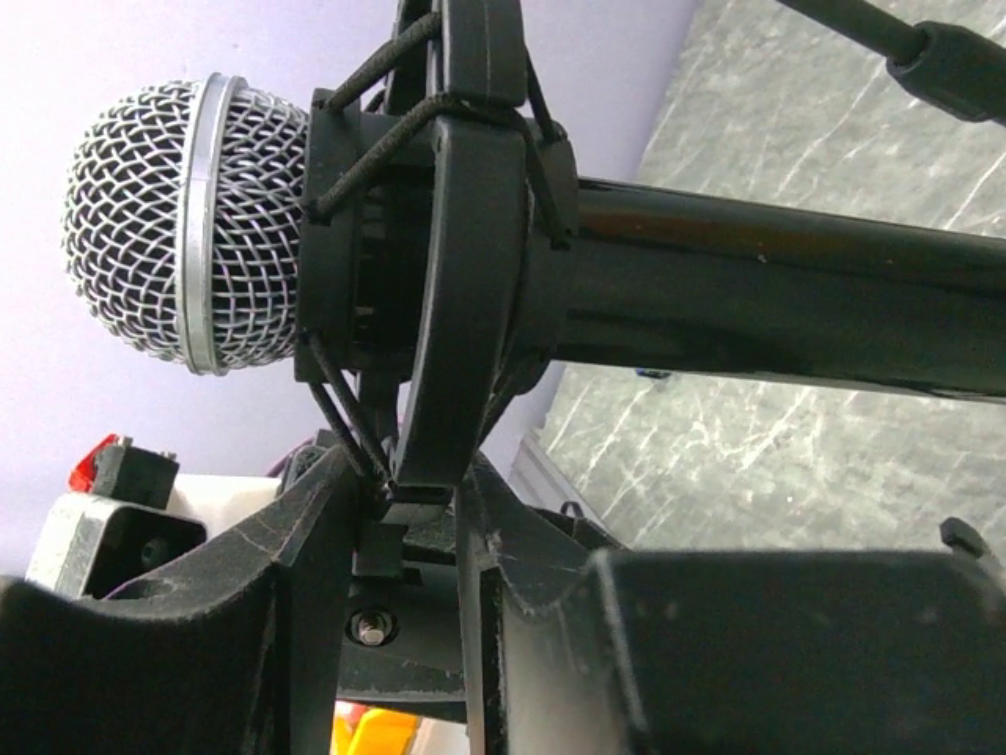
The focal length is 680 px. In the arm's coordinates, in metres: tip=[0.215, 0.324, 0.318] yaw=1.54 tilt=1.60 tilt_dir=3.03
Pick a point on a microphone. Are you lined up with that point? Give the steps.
Microphone: pixel (184, 192)
Where the gripper would land if lowered vertically: right of the image
Offset right in the image: about 0.048 m (as if seen from straight overhead; perspective puts the point's pixel left of the landing spot)
Offset up in the image: about 0.002 m
Image right, in the arm's axes = (cos(yaw), sin(yaw)) = (cos(1.54), sin(1.54)) = (0.031, 1.000)
Image up, in the arm's axes = (-sin(yaw), cos(yaw)) = (-1.000, 0.031)
Move = offset right * image right + offset up * image up = 0.048 * (0.031, 1.000) + 0.002 * (-1.000, 0.031) = (-0.001, 0.048) m
Goal = tip + move = (0.215, 0.324) + (-0.001, 0.048) = (0.214, 0.372) m
Length of the move = sqrt((-0.001)^2 + 0.048^2) = 0.048 m
Lined up (within 0.02 m)? 0.048 >= 0.02, so no
